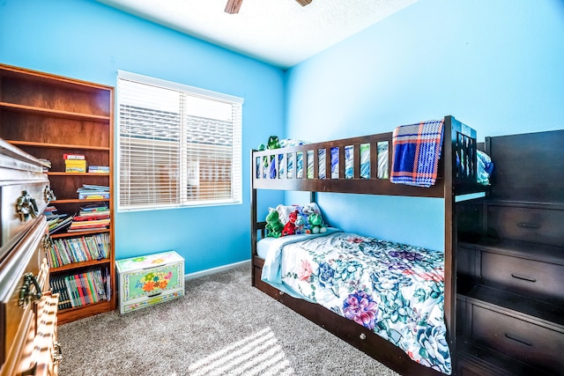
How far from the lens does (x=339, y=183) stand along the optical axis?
191cm

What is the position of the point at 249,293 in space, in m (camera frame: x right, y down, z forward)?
(-0.32, 1.05, 2.54)

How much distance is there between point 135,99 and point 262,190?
5.86ft

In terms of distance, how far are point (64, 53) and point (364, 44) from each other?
284cm

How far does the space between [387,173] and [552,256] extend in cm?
94

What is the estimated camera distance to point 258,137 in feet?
11.4

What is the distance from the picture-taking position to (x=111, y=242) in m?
2.19

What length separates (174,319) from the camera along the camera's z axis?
2086 mm

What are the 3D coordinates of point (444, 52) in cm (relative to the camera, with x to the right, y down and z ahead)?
(141, -118, 221)

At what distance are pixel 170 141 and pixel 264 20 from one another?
1.59 m

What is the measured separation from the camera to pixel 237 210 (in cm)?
330

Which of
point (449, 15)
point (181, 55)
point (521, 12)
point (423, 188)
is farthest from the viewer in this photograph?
point (181, 55)

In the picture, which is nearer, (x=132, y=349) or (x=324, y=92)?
(x=132, y=349)

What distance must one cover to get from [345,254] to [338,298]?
390mm

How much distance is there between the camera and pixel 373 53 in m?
2.71

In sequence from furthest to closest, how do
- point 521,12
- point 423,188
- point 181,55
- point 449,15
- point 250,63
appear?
1. point 250,63
2. point 181,55
3. point 449,15
4. point 521,12
5. point 423,188

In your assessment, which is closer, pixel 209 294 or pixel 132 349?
pixel 132 349

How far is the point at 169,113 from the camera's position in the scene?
2.76 meters

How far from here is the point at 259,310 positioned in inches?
87.6

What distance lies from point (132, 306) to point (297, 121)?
285 centimetres

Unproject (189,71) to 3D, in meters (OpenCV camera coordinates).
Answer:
(-1.03, -1.30, 2.85)

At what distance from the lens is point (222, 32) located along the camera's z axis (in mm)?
2771

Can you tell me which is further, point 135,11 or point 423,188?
point 135,11
